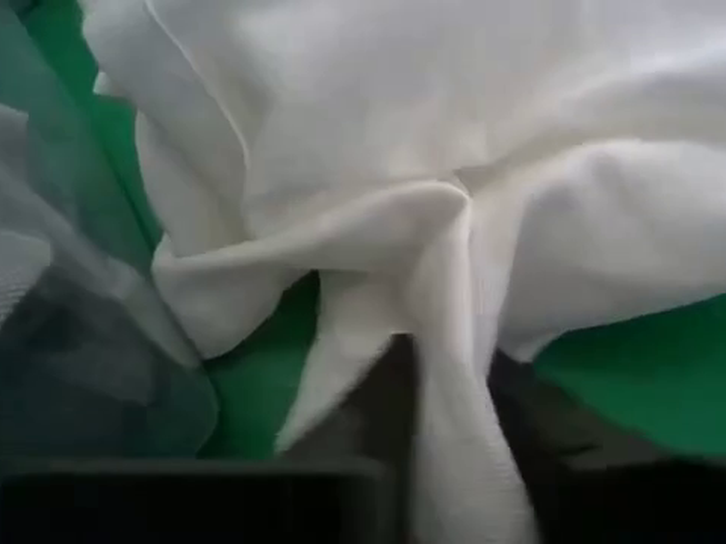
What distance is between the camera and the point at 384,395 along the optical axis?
7.5 centimetres

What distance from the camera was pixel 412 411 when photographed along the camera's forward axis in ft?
0.252

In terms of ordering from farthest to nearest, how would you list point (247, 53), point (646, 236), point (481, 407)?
point (247, 53), point (646, 236), point (481, 407)

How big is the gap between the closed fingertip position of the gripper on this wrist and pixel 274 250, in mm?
43

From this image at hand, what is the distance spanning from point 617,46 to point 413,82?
0.049 m

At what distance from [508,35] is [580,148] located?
0.115ft

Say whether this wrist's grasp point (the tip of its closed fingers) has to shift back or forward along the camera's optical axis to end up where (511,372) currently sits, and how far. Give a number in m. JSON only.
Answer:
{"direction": "back", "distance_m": 0.024}

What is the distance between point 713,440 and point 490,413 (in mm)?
62

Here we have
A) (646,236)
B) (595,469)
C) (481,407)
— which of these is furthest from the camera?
(646,236)

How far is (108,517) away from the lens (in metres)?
0.036

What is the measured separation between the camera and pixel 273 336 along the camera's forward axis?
5.18 inches

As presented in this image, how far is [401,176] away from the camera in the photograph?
109 mm

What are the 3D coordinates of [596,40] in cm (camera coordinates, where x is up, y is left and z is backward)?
(5.6, -5.6, -11.3)

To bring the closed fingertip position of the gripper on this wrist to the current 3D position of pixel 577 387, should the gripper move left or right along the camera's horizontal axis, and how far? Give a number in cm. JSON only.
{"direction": "right", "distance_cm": 3.4}

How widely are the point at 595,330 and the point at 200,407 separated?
0.326 ft

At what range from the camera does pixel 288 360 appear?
127mm

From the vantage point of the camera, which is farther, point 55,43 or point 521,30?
point 55,43

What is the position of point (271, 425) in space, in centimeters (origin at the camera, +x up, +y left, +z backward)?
(-3.7, 2.2, -11.9)

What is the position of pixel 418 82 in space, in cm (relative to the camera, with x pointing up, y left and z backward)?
(4.5, -1.3, -11.4)

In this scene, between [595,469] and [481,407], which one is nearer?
[595,469]

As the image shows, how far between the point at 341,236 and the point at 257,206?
0.025 m

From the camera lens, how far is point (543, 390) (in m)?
0.076

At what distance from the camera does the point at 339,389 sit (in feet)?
0.360

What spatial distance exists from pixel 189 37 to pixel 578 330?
120mm

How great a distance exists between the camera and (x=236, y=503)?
0.114 feet

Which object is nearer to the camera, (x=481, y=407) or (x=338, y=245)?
(x=481, y=407)

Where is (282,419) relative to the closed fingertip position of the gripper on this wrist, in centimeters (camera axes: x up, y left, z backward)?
(-1.7, 3.6, -1.1)
